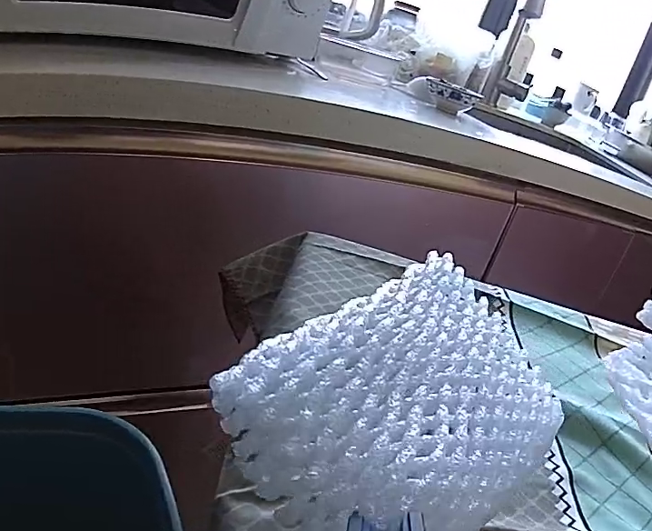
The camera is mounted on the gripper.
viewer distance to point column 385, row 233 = 67.9 cm
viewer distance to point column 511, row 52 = 120.6 cm
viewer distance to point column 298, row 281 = 37.2 cm
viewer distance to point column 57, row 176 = 47.5 cm
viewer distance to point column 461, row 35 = 114.0 cm
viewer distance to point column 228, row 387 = 12.4 cm
